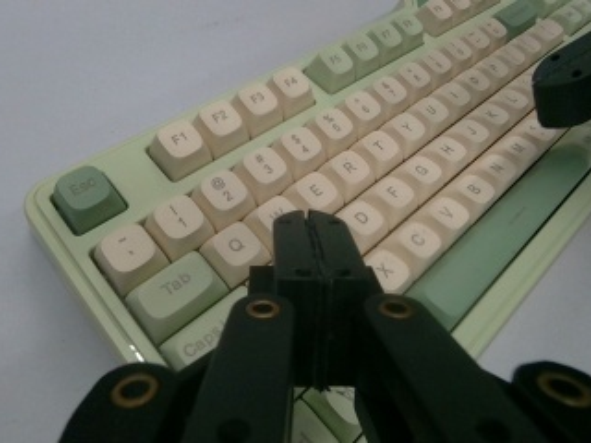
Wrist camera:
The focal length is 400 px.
The actual distance between the point at 180,69 and the point at 259,246 is close to 14.5cm.
The real-world distance between the point at 479,141 and the point at 331,155 is approximately 6.7cm.
Between the point at 248,130 and the point at 353,340, the distance is 11.0cm.
The distance from the camera to the point at 353,340 is 7.5cm.
The scene depth at the point at 479,141 is 18.1cm.
The estimated depth of the point at 180,69 from the camera is 22.7cm.
The distance between the lens and the point at 514,399 is 5.9cm.
Of the point at 259,246 and the point at 331,155, nearest the camera position is the point at 259,246.
